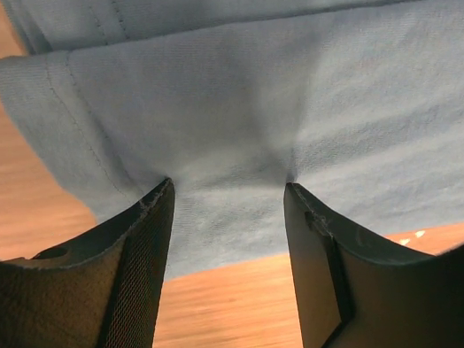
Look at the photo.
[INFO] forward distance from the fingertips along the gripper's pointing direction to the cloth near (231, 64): 12 millimetres
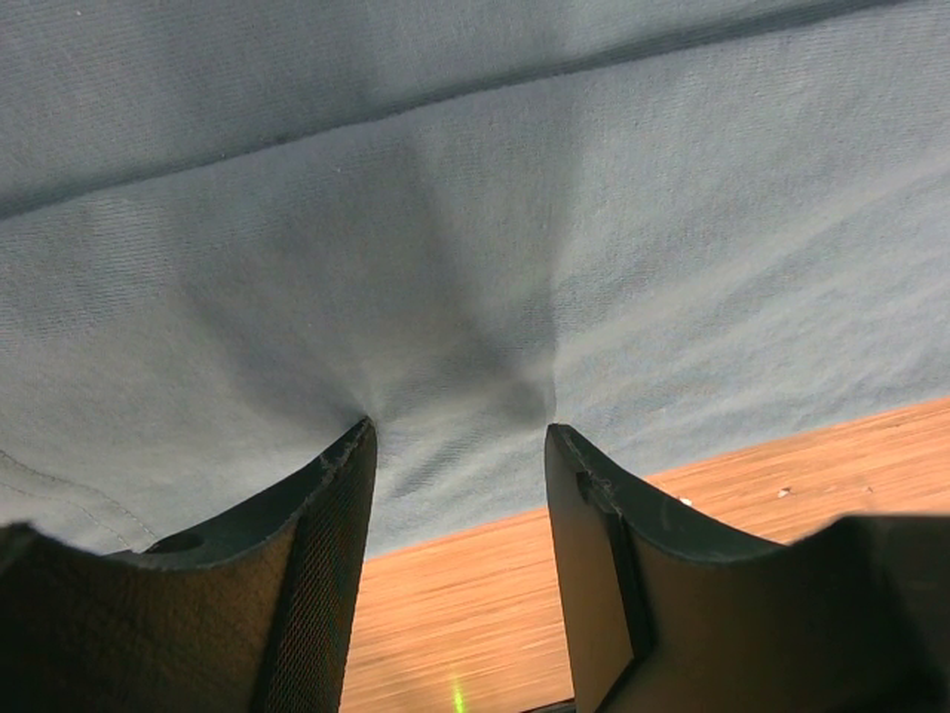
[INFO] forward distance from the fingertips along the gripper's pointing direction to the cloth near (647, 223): 19 millimetres
